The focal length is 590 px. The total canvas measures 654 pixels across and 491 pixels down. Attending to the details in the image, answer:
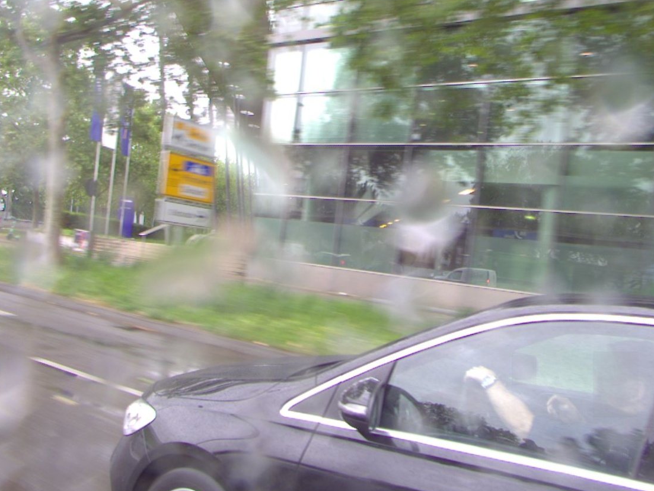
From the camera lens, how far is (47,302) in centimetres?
1229

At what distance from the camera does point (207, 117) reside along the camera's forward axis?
18.2 m

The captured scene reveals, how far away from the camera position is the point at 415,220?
38702mm

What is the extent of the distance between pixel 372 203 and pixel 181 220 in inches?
370

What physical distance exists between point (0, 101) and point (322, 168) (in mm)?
26376

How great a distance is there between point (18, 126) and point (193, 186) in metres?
46.5

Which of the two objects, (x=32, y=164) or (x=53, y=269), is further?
(x=32, y=164)

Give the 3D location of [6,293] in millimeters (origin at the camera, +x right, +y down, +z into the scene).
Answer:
(-6864, 1008, 12975)

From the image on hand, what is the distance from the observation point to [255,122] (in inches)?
534

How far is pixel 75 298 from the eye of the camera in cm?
1220

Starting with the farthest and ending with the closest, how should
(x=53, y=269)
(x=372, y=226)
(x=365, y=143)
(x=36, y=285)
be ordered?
(x=372, y=226), (x=365, y=143), (x=53, y=269), (x=36, y=285)

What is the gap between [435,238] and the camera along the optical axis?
38.6 meters

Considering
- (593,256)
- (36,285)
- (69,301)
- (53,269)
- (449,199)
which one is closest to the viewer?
(69,301)

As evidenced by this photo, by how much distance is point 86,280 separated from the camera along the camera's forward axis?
14295 millimetres

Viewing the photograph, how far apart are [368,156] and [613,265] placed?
588 inches

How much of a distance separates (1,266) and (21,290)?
2.89m

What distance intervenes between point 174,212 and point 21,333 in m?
5.00

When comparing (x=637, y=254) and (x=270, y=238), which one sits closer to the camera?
(x=270, y=238)

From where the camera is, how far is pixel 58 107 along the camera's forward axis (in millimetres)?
15372

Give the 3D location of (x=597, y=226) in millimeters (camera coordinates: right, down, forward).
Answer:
(7894, -531, 16631)

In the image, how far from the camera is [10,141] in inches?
1652

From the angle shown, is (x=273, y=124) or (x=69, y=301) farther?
(x=273, y=124)

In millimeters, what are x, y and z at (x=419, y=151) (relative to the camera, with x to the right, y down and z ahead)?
(4448, -4272, 27820)
